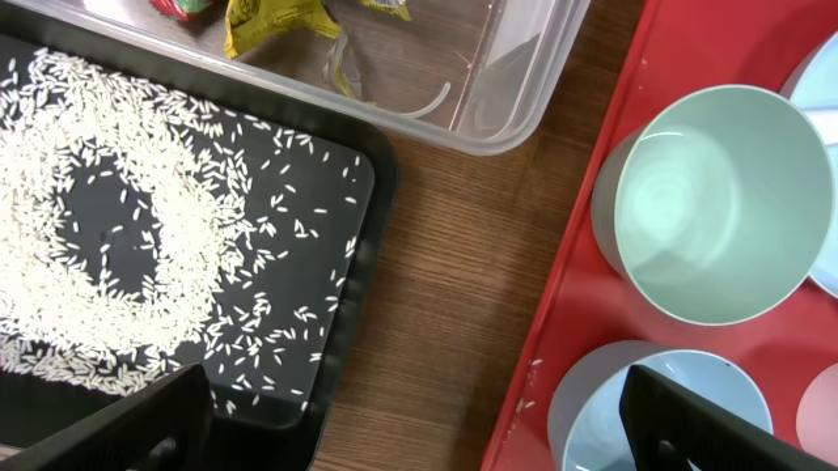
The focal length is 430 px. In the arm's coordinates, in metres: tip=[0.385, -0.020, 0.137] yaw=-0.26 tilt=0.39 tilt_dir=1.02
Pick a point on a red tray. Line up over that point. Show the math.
Red tray: at (709, 41)
Going straight down, the gripper lands at: (388, 274)
Offset right in the image ~ 0.186 m
Offset up in the image ~ 0.136 m
Image right, in the arm's axes = (cos(yaw), sin(yaw)) = (cos(-0.26), sin(-0.26)) = (0.966, -0.257)
Image up, in the arm's axes = (-sin(yaw), cos(yaw)) = (0.257, 0.966)
Move = offset right * image right + offset up * image up = 0.186 * (0.966, -0.257) + 0.136 * (0.257, 0.966) = (0.215, 0.084) m
Goal = tip + move = (0.385, -0.020) + (0.215, 0.084) = (0.600, 0.064) m
Length of the move = sqrt(0.215**2 + 0.084**2) = 0.231 m
Already lined up (within 0.02 m)? 0.231 >= 0.02, so no
